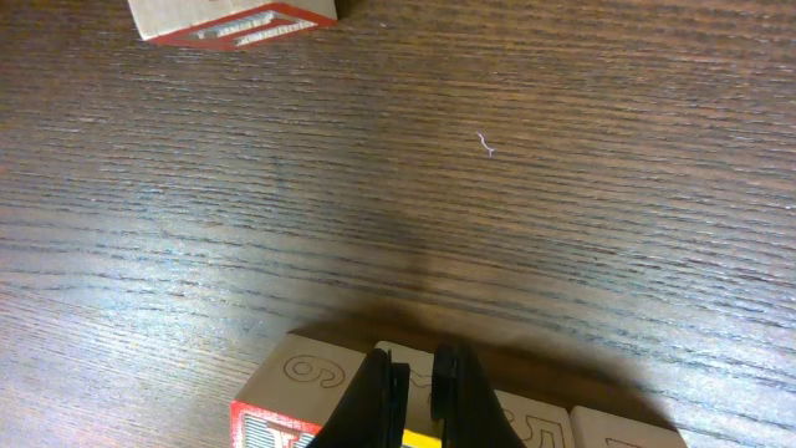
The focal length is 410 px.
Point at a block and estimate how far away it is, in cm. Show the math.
Location: (222, 25)
Edge pixels: (137, 25), (327, 25)
Size in pixels = 327 - 137 = 190 px
Actual size: about 3.9 cm
Depth = focal length * actual size / size in pixels = 410 * 3.9 / 190 = 8.4 cm
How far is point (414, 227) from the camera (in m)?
0.111
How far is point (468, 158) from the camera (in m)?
0.102
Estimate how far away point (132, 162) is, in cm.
12.3
